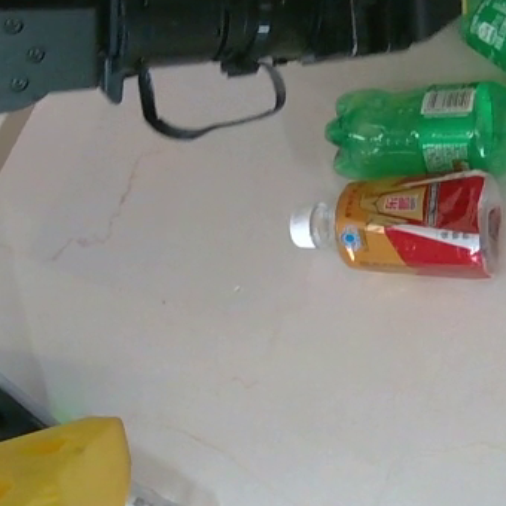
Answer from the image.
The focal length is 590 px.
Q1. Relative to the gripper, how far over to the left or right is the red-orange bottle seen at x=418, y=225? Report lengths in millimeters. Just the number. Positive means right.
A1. 53

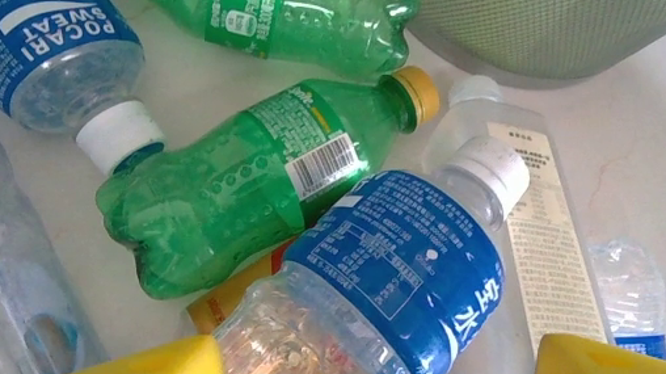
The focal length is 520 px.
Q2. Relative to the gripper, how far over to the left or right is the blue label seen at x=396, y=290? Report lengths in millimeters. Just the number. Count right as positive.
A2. 5

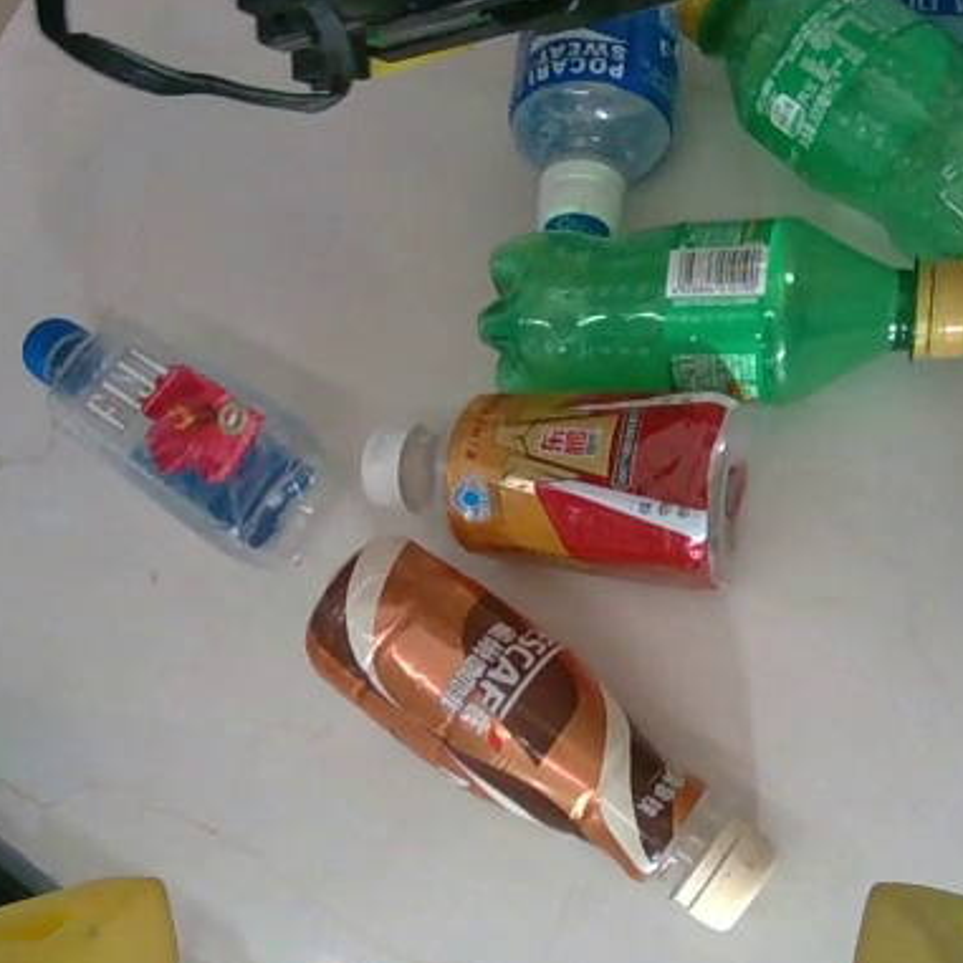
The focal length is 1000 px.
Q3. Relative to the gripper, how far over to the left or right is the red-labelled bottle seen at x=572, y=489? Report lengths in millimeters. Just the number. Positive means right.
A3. 18

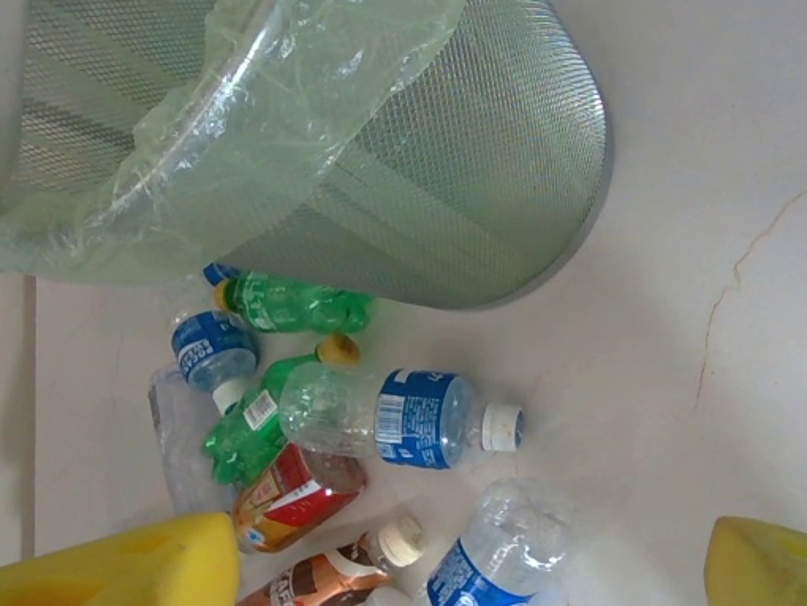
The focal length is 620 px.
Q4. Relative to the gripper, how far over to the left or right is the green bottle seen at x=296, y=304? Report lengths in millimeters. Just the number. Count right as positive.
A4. -133

